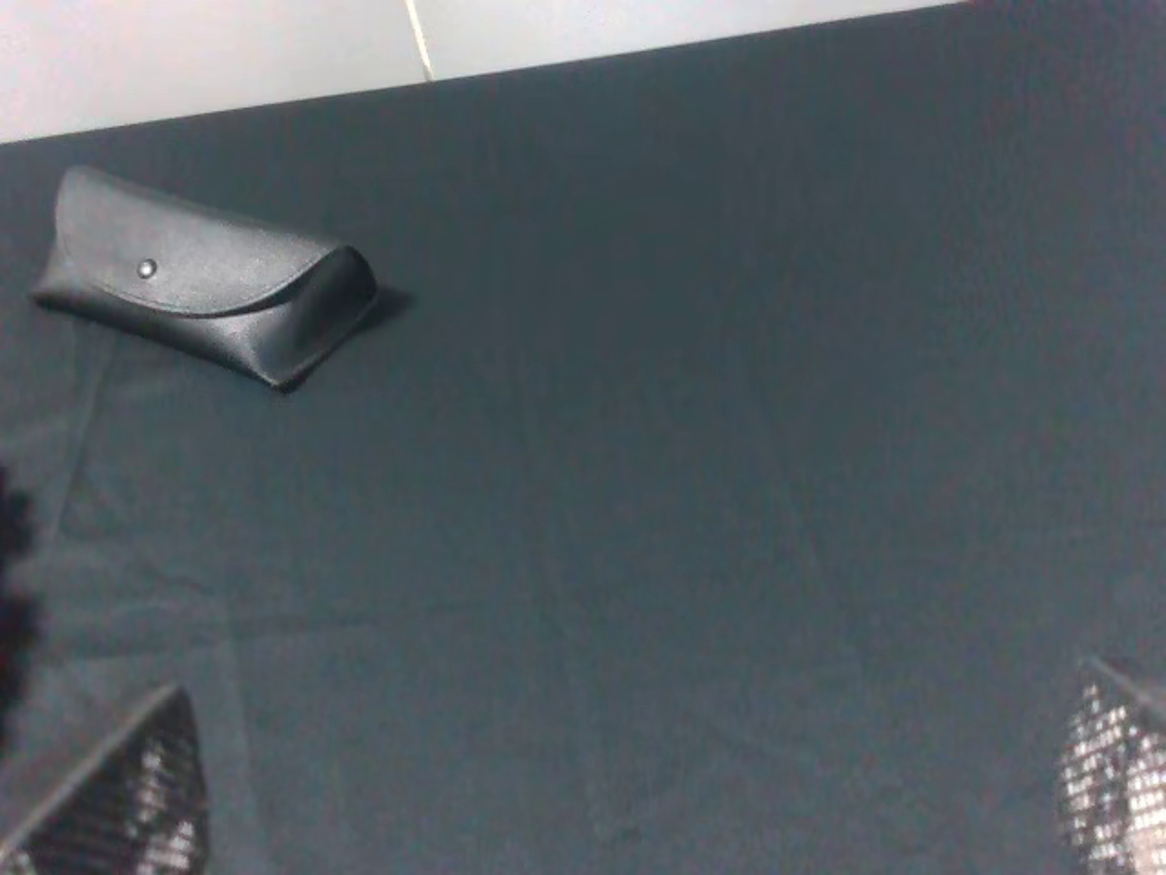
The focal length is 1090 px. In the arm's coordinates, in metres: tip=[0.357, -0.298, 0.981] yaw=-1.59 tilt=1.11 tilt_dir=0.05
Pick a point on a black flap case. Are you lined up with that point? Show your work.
Black flap case: pixel (201, 274)
Spot straight below the gripper: below the picture
Gap right in the picture ≈ -0.195 m
Gap up in the picture ≈ 0.320 m
Picture right, in the arm's axes = (cos(yaw), sin(yaw)) = (cos(-1.59), sin(-1.59)) = (-0.019, -1.000)
Picture up, in the arm's axes = (-sin(yaw), cos(yaw)) = (1.000, -0.019)
Move = gap right × picture right + gap up × picture up = -0.195 × (-0.019, -1.000) + 0.320 × (1.000, -0.019) = (0.324, 0.189) m
New position = tip + move = (0.357, -0.298) + (0.324, 0.189) = (0.681, -0.109) m
Distance to move = √(0.324² + 0.189²) = 0.375 m
Lined up (within 0.02 m)? 0.375 ≥ 0.02, so no
